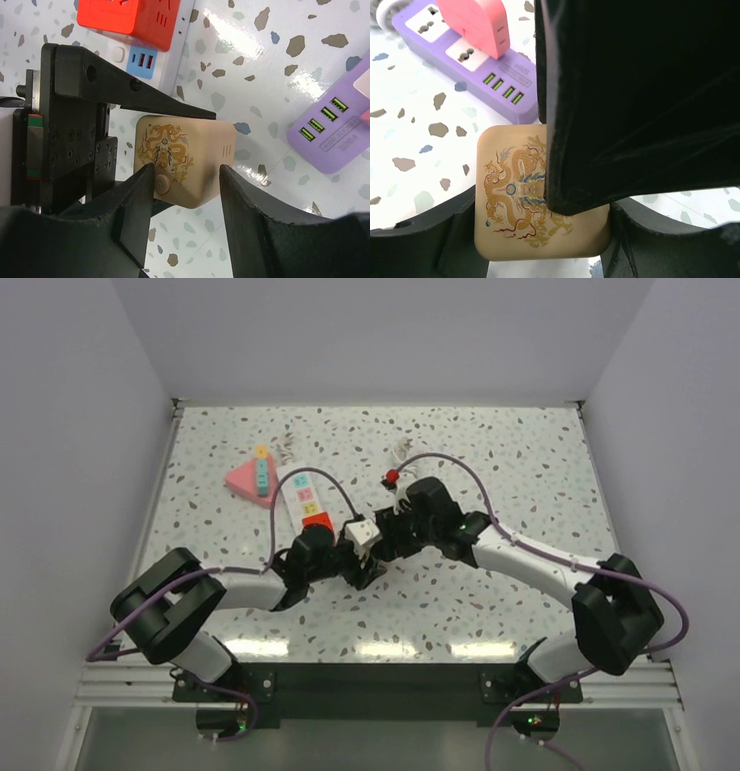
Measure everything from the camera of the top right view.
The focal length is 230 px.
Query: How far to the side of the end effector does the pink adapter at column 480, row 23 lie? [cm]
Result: Left 4.9cm.
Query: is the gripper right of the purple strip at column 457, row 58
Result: Yes.
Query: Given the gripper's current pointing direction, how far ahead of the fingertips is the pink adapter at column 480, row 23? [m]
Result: 0.095m.
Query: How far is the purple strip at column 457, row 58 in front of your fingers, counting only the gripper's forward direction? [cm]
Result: 10.7cm.
